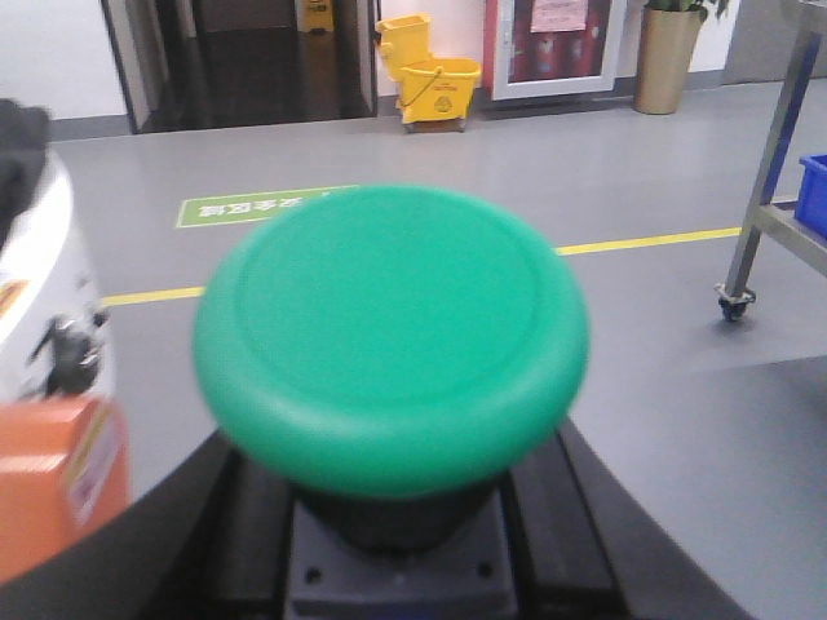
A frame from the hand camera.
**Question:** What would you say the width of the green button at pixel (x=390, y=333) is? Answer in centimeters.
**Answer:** 4.5 centimeters

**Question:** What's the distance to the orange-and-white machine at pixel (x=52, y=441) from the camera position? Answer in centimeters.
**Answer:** 49.1 centimeters

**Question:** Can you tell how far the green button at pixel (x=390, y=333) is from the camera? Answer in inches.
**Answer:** 2.9 inches

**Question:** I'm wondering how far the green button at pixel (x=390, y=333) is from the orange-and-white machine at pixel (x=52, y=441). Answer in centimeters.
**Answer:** 50.6 centimeters

